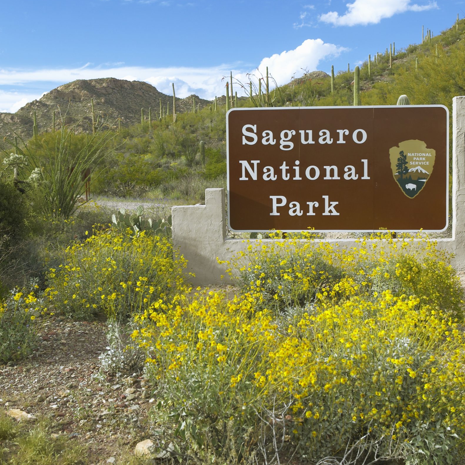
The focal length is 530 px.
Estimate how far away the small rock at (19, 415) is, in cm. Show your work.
Endpoints: (7, 411), (34, 419)
True size ≈ 20.8 cm
Size in pixels = sqrt((34 - 7)^2 + (419 - 411)^2) = 28 px
Distance from the camera = focal length * true size / size in pixels = 530 * 20.8 / 28 = 393.7 cm
